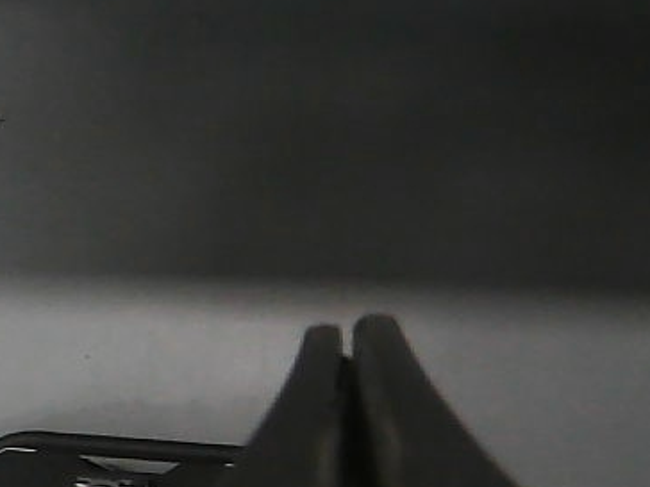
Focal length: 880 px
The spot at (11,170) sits 115.3 cm from the camera.
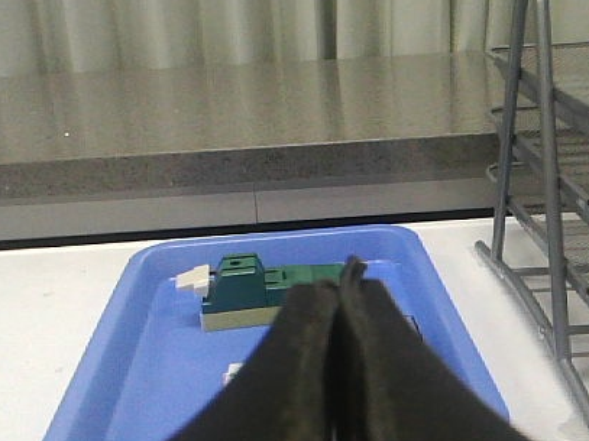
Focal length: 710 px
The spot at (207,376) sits 51.6 cm from the camera.
